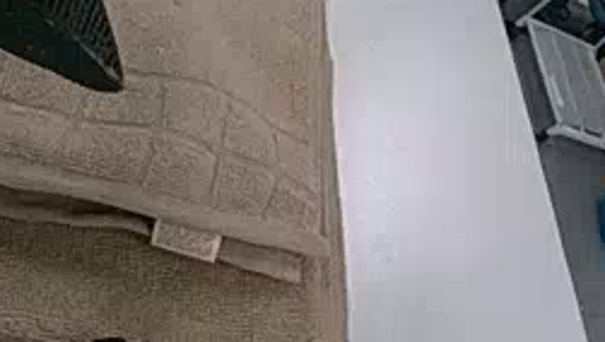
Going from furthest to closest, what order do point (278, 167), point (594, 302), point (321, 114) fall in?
point (594, 302)
point (321, 114)
point (278, 167)

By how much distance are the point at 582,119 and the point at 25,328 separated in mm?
2047

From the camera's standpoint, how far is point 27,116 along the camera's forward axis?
0.197 meters

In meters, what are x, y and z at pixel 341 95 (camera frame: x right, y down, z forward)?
(0.024, -0.046, 0.328)

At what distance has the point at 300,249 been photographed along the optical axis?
226 millimetres

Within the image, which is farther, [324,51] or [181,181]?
[324,51]

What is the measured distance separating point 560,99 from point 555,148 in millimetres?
176

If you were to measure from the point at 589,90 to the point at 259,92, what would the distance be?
209.3 centimetres

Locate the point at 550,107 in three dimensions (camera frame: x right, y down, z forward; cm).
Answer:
(89.0, -22.8, 185.0)

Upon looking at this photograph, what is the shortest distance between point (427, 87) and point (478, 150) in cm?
5.6

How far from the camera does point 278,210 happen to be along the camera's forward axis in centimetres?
22.5

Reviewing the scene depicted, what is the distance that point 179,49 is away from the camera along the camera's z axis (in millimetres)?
239

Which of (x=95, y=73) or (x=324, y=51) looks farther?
(x=324, y=51)

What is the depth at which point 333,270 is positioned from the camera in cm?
25.0

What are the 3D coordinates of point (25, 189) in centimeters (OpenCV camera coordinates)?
(-9.8, 0.7, 18.9)

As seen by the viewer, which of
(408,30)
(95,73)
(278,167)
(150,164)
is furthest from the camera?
(408,30)

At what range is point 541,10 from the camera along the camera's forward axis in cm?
218.4

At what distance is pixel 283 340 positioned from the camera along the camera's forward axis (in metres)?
0.217

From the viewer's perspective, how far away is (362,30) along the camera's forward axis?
1.215 ft

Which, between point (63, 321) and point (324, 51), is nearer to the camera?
point (63, 321)

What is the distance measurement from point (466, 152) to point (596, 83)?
2032mm

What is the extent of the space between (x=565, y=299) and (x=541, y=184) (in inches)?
3.46

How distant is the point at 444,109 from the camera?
36.5 cm
